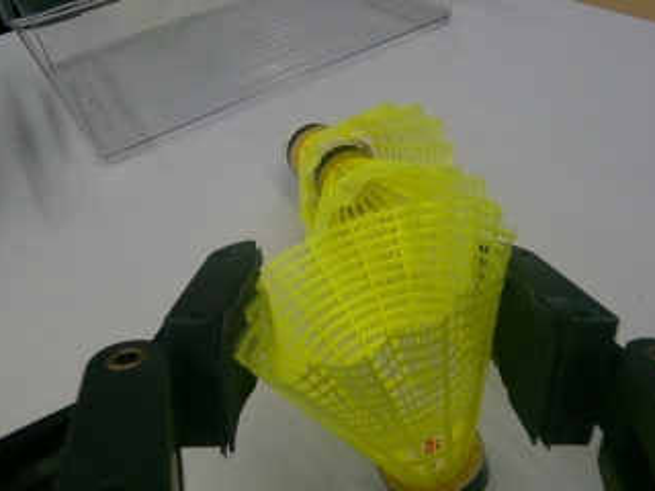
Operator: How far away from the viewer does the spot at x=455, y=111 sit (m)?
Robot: Depth: 0.241 m.
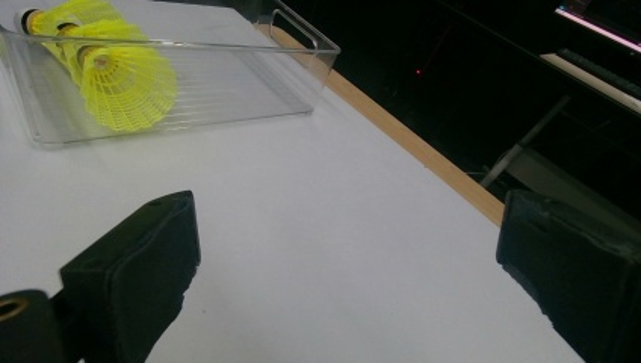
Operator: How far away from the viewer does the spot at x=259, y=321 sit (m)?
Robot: Depth: 0.187 m.
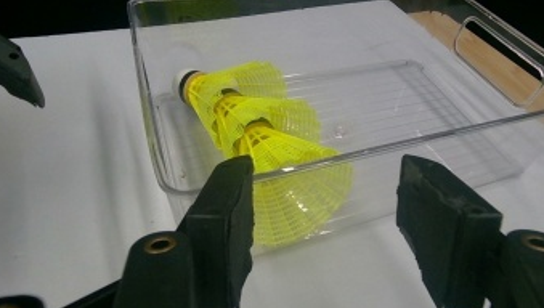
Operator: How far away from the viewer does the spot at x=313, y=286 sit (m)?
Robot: Depth: 0.188 m.
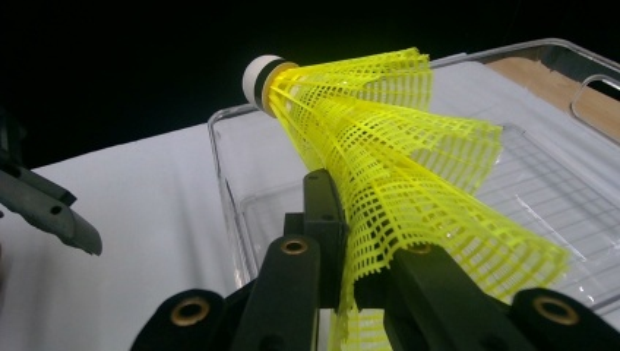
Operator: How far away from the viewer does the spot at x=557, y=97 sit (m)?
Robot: Depth: 0.311 m.
